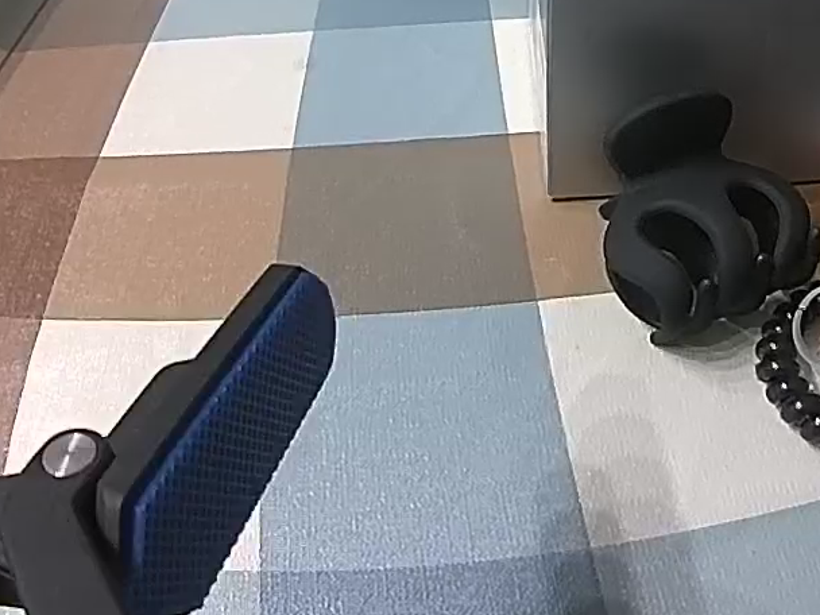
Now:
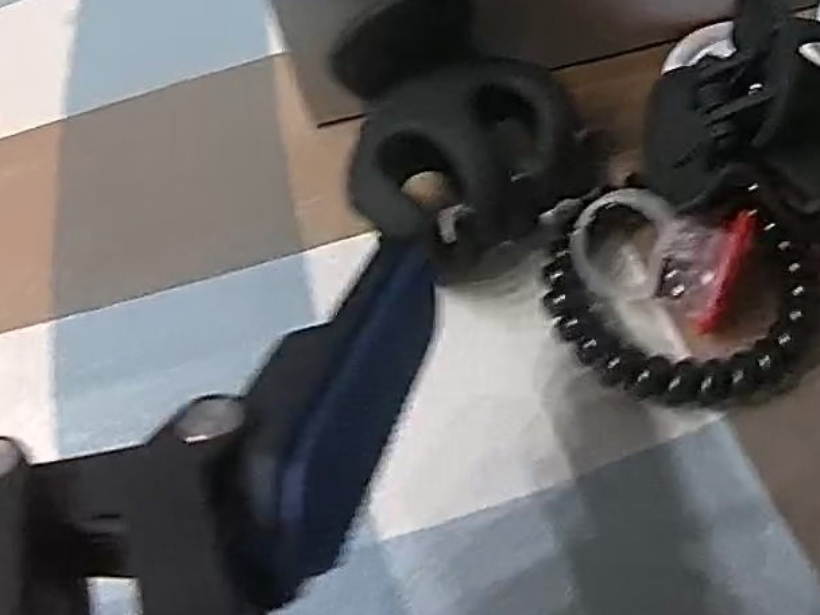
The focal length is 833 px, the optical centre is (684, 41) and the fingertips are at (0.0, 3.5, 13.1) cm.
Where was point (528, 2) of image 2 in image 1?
[759, 123]
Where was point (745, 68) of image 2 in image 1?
out of view
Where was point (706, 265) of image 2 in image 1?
out of view
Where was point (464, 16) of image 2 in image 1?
[724, 124]
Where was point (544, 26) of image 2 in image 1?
[769, 146]
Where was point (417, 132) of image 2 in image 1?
[680, 212]
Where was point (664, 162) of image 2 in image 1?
out of view
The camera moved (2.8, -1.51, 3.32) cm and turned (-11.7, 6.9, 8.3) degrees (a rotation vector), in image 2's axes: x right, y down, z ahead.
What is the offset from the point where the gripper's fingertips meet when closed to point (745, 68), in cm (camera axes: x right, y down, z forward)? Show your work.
In image 1: out of view, so can't triangulate
Estimated depth ≈ 14.9 cm
Right of the camera = (x − centre x) × depth / focal length = (745 − 684) × 14.9 / 833 = 1.1 cm
Down from the camera = (y − centre y) × depth / focal length = (68 − 41) × 14.9 / 833 = 0.5 cm
Offset = (right, down, depth) − fingertips = (1.1, 0.5, 14.9) − (0.0, 3.5, 13.1) = (1.1, -3.0, 1.8) cm
Would the fingertips close on that exact spot? no
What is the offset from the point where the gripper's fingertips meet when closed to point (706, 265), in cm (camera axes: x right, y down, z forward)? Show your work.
In image 1: out of view, so can't triangulate
Estimated depth ≈ 13.8 cm
Right of the camera = (x − centre x) × depth / focal length = (706 − 684) × 13.8 / 833 = 0.4 cm
Down from the camera = (y − centre y) × depth / focal length = (265 − 41) × 13.8 / 833 = 3.7 cm
Offset = (right, down, depth) − fingertips = (0.4, 3.7, 13.8) − (0.0, 3.5, 13.1) = (0.4, 0.2, 0.7) cm
Would the fingertips close on that exact spot? maybe
